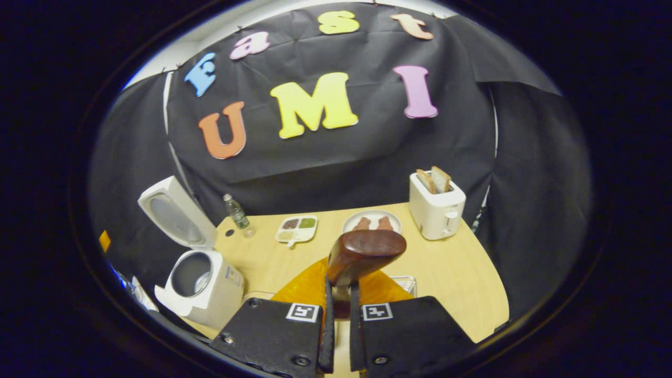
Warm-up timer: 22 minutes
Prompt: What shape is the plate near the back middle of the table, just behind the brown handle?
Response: Round

Prompt: Find the difference in distance from the camera, pixel <447, 265> versus pixel <195, 212>. Answer in millimeters. Return JSON.
Response: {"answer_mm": 68}

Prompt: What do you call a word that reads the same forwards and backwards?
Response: Such a word is called a palindrome.

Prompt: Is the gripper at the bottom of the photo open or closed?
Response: The gripper is closed on the thing it is holding.

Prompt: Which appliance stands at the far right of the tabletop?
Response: A white toaster

Prompt: Guess how far the wood table seen at <462, 273> is from the lens. Answer in millimeters. Return JSON.
Response: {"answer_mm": 307}

Prompt: Okay, pixel <308, 275> versus pixel <365, 175>: which one's closer to the camera? Return JSON.
Response: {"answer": "pixel <308, 275>"}

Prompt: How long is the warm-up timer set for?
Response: 22 minutes

Prompt: Depth of the spot seen at <362, 254> from the viewer? Answer in millimeters. Return JSON.
Response: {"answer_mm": 65}

